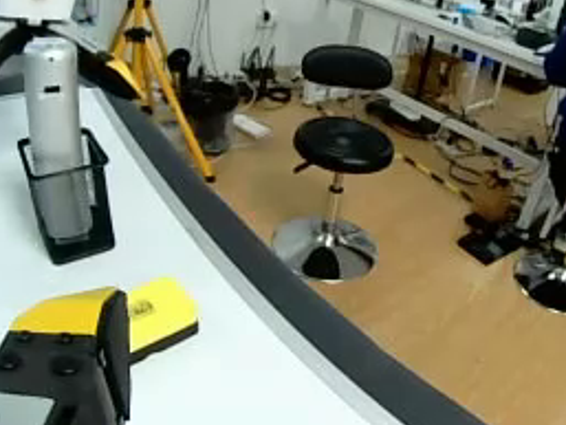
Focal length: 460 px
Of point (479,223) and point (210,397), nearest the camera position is point (210,397).
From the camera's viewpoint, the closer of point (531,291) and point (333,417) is point (333,417).
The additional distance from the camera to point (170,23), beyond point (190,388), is 221 cm.
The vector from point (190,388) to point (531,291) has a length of 154 cm.
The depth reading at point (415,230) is 185 cm.
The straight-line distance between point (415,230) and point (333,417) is 161 cm.
